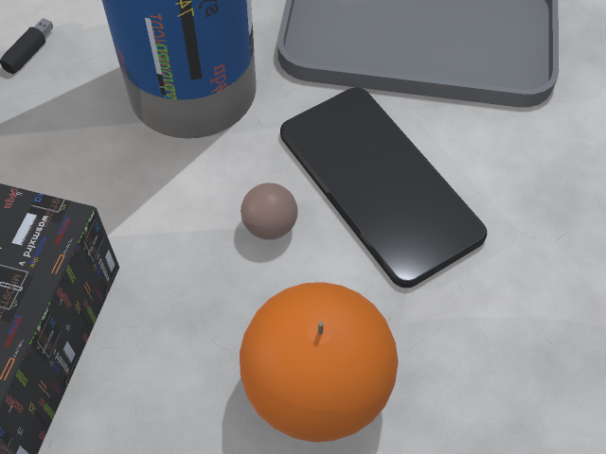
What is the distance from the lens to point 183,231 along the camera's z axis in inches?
19.94

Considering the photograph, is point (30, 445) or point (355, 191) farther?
point (355, 191)

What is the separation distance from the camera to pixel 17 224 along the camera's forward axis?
42.6cm

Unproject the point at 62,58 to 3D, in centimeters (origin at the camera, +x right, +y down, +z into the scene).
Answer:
(-16.9, -11.9, 57.7)

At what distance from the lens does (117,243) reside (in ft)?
1.65

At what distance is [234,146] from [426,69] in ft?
0.48

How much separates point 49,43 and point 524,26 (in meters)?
0.34

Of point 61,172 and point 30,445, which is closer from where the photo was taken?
point 30,445

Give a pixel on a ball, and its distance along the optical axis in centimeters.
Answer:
(269, 211), 47.7 centimeters

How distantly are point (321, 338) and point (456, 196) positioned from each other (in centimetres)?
16.6

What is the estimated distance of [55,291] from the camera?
0.41 metres

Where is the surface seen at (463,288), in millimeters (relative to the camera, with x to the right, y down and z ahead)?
(96, 36, 488)

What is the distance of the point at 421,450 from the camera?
439mm

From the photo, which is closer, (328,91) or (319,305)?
(319,305)

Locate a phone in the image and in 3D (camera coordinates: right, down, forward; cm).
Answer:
(383, 186), at (5.0, -2.5, 51.5)

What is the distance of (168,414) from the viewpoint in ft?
1.47

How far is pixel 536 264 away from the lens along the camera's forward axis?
497 mm

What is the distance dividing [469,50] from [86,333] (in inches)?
12.80

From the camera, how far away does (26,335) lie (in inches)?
15.55
